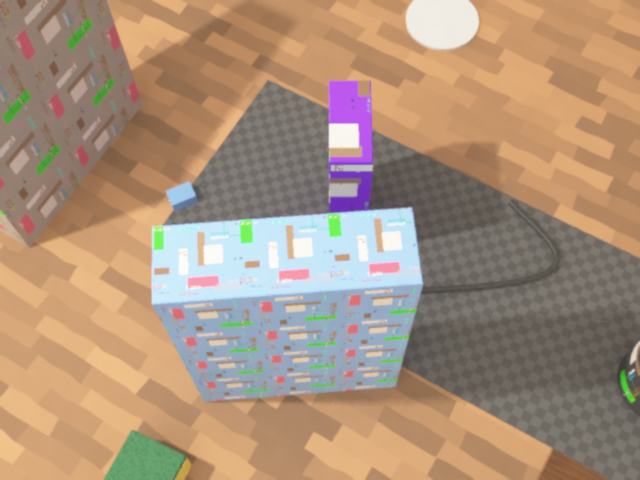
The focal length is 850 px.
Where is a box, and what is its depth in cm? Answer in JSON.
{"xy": [350, 146], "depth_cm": 72.4}
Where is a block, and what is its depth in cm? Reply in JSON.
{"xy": [181, 196], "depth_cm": 89.5}
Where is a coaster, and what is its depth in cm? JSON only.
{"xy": [442, 23], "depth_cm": 100.1}
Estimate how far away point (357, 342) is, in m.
0.69
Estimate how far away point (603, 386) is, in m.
0.82
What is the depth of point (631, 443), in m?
0.80
